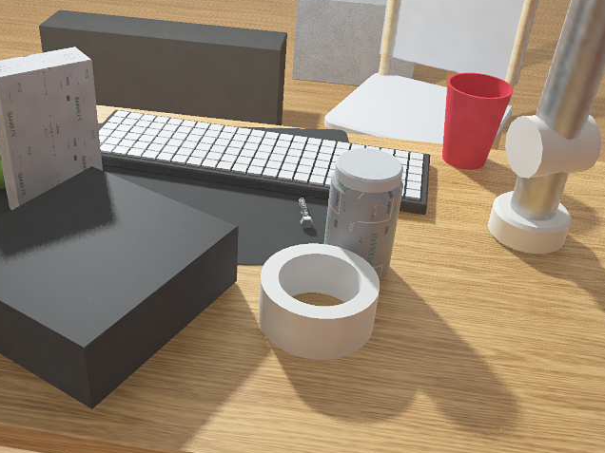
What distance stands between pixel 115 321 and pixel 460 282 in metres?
0.359

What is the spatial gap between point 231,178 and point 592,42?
0.414m

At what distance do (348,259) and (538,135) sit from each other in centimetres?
23.1

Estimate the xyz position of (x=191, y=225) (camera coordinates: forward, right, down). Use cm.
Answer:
(66.8, -10.4, -0.1)

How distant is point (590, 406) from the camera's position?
61.1 centimetres

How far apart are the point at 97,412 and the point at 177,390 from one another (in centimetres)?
6.6

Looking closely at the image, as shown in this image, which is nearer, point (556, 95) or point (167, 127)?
point (556, 95)

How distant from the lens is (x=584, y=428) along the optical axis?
1.938 ft

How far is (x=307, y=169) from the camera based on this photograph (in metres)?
0.872

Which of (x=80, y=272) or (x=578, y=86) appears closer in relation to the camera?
(x=80, y=272)

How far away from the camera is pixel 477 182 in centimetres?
91.0

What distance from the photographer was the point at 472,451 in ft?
1.847

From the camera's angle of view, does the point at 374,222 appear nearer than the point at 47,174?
Yes

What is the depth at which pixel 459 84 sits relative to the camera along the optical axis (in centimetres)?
93.3

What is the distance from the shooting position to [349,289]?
684mm

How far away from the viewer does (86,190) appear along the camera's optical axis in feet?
2.314

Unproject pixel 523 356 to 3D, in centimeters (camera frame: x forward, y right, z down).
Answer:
(65.5, 19.9, 11.8)

